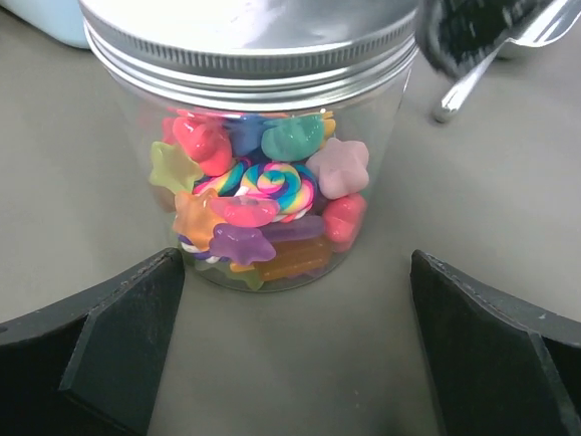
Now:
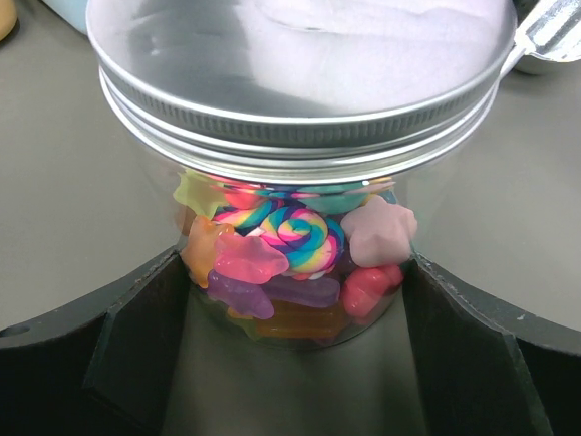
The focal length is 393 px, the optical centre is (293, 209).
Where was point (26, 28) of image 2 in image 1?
out of view
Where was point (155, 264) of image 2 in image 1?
on the gripper
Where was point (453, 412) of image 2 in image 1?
on the gripper
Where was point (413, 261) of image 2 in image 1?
on the gripper
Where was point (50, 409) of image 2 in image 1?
on the gripper
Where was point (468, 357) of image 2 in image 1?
on the gripper
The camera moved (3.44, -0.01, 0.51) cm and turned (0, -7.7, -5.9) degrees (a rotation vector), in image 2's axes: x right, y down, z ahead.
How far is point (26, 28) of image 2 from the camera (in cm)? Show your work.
Match in image 1: out of view, so can't triangulate
Estimated depth: about 23.6 cm
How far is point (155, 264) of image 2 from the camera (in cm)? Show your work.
Match in image 1: it moves with the camera, so can't triangulate
Estimated depth: about 12.4 cm
